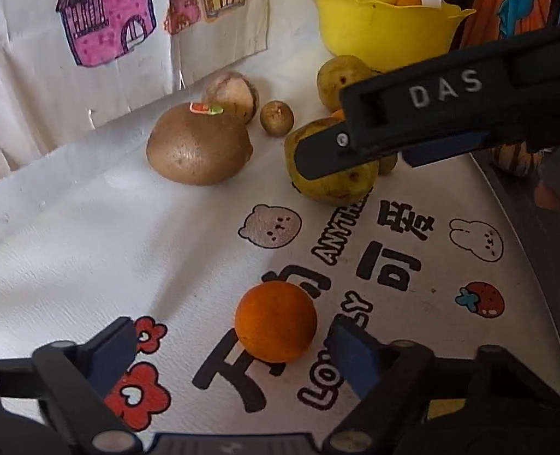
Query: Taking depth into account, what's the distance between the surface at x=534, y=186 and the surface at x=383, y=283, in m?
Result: around 0.195 meters
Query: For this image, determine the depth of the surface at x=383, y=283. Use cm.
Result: around 20.3 centimeters
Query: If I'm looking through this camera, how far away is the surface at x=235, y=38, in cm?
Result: around 35.9 centimeters
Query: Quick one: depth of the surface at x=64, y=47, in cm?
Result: around 19.4 centimeters
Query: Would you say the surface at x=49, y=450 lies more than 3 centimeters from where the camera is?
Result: yes
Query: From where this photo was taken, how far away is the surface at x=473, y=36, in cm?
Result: around 80.1 centimeters
